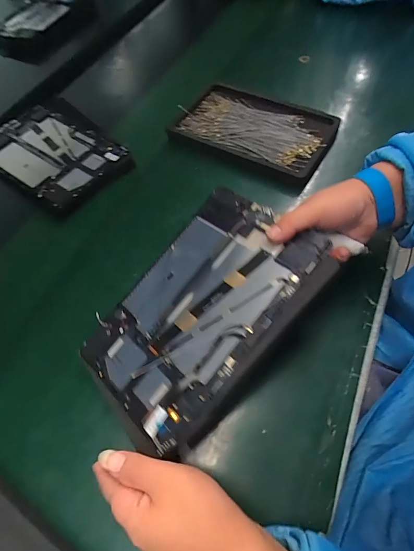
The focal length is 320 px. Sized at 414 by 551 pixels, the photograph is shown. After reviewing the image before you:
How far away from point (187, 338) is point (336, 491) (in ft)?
0.629

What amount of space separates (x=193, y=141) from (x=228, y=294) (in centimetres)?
30.5

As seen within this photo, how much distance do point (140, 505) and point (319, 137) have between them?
508 millimetres

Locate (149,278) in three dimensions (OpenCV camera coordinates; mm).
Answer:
(-63, 4, 355)

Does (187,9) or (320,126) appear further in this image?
(187,9)

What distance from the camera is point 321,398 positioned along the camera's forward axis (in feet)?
1.076

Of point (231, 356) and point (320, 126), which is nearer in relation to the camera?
point (231, 356)

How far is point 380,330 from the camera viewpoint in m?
0.357

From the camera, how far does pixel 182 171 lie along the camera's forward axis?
0.486m

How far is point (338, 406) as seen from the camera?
0.324m

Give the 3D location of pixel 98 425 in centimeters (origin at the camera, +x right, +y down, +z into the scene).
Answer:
(-11.1, 15.4, 32.8)

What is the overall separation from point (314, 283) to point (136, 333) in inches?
7.09

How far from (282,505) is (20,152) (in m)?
0.611

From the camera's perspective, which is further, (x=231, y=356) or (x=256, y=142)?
(x=256, y=142)

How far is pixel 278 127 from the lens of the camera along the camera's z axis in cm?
49.6

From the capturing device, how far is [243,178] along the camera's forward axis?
468 millimetres

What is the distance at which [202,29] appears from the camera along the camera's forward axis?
0.721 metres

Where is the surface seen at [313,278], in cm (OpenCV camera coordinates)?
(9.5, 0.3, 28.8)

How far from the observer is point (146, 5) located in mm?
742

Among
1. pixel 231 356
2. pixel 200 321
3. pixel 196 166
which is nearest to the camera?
pixel 231 356

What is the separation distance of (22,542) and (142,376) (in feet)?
0.539

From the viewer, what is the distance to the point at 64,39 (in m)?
0.719

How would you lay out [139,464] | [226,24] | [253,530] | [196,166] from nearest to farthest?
[253,530] < [139,464] < [196,166] < [226,24]
